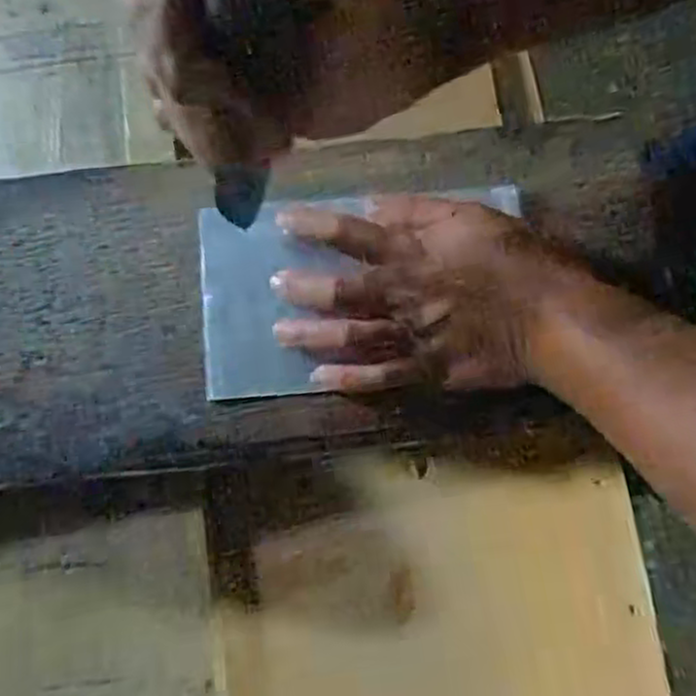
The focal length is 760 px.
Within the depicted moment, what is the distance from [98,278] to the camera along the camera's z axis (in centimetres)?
43.2

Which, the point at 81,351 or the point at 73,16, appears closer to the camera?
the point at 81,351

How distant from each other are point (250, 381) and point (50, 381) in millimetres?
114

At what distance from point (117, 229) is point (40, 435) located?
123 millimetres

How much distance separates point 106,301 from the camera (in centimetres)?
43.2

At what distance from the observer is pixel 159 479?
430 mm

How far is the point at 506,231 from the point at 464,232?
0.022m

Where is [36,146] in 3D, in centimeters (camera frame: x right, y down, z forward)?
(-20.1, -13.1, 47.2)

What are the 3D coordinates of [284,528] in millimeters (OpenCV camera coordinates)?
(-38, 104, 456)

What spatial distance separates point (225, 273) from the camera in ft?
1.403

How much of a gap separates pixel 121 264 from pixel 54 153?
102 millimetres

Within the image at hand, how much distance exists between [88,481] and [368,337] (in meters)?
0.176

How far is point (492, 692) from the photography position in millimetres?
460

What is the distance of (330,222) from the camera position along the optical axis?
1.354ft

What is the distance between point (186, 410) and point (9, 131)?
0.726 feet

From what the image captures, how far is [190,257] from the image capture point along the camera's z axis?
1.418 feet

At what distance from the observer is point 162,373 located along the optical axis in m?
0.429

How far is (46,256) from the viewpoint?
43.2 cm

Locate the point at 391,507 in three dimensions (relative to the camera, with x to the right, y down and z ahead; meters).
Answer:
(0.025, 0.093, 0.461)

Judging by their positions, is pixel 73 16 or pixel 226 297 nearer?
pixel 226 297
